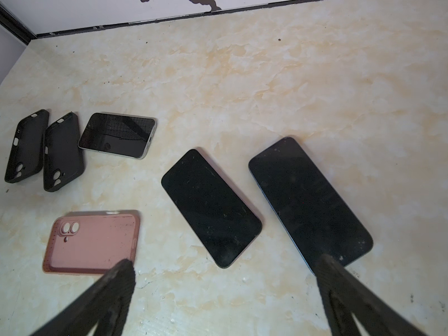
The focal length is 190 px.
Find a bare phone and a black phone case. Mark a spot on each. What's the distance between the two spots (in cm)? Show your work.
Bare phone: at (119, 134), depth ~ 33.2 cm
Black phone case: at (25, 152), depth ~ 38.8 cm
Difference in the image plane ~ 22.6 cm
Depth difference = 38.8 - 33.2 = 5.6 cm
Total distance = sqrt(difference in the image plane**2 + depth difference**2) = sqrt(22.6**2 + 5.6**2) = 23.3 cm
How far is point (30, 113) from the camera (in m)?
0.439
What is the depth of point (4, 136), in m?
0.433
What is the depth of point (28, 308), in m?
0.267
